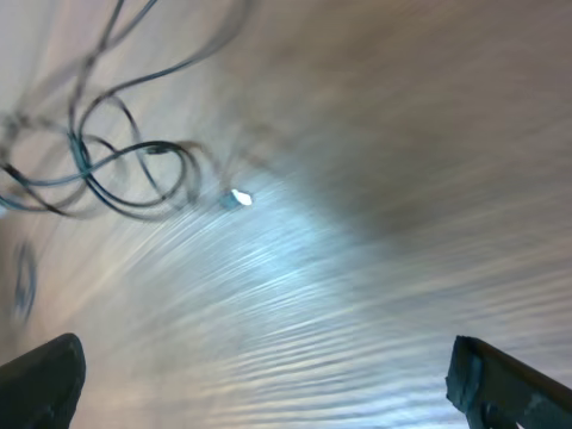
lens-to-point [269, 231] distance (cm) ... 28.3
depth to point [286, 281] (cm) ... 27.6
point [129, 53] observed depth (cm) ... 40.0
more distant of point [502, 341] / point [300, 48] ... point [300, 48]
